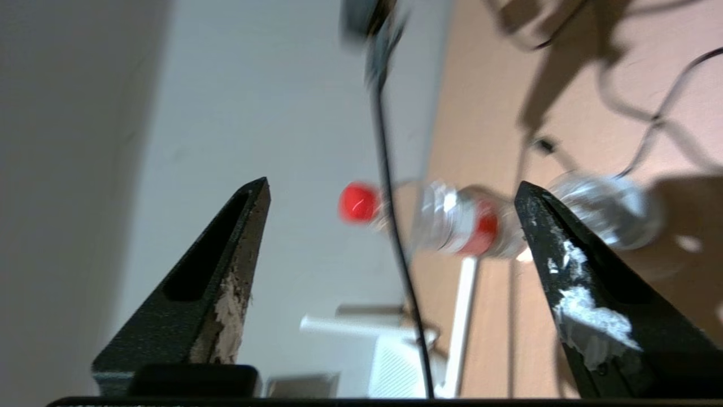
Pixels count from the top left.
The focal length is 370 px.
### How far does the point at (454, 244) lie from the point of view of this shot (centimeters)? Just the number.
33.2

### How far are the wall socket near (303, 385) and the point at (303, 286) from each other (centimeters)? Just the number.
12.9

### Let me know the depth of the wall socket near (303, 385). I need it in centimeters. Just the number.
47.5

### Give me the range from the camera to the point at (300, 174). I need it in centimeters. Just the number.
46.9

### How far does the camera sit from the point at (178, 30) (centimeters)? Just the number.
40.5

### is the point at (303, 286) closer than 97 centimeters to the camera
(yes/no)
Yes.

